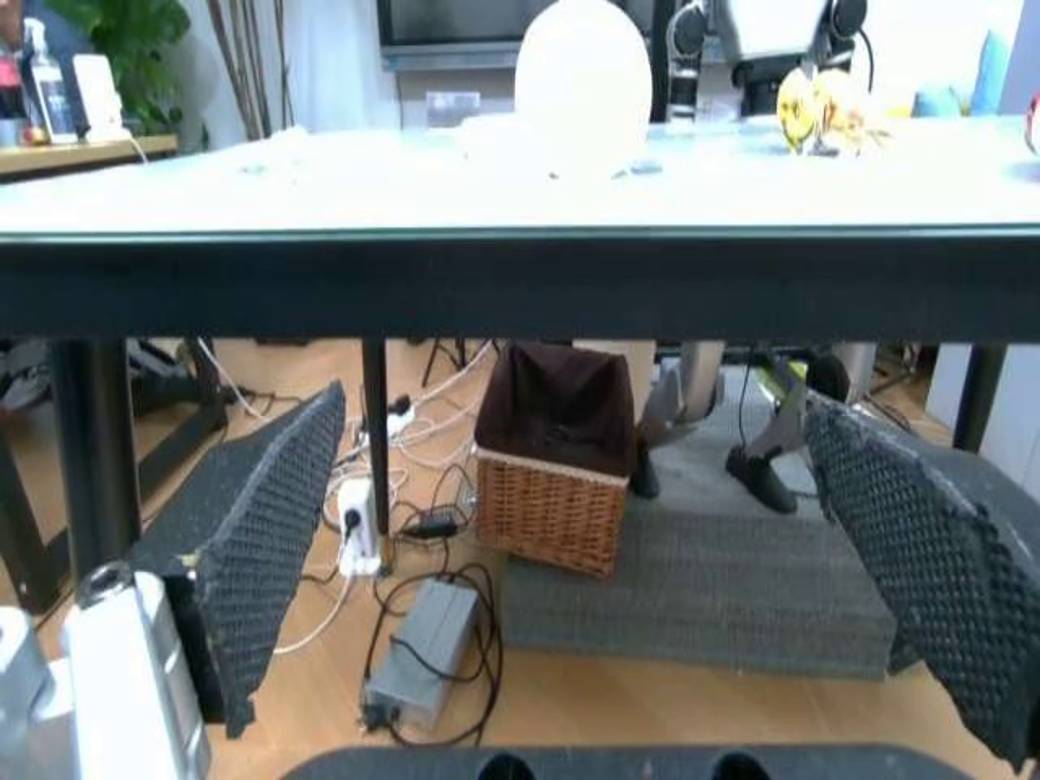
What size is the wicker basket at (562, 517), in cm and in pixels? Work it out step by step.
True size ≈ 28.7 cm
Opposite edges: (478, 500), (618, 529)
Size in pixels = √((618 − 478)² + (529 − 500)²) = 143 px
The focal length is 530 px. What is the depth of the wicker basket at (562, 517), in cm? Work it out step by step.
Distance from the camera = focal length × true size / size in pixels = 530 × 28.7 / 143 = 106.4 cm
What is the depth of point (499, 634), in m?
1.127
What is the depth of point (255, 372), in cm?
221.6
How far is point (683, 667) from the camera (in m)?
1.060
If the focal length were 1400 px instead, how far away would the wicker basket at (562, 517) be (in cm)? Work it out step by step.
Distance from the camera = focal length × true size / size in pixels = 1400 × 28.7 / 143 = 281.0 cm
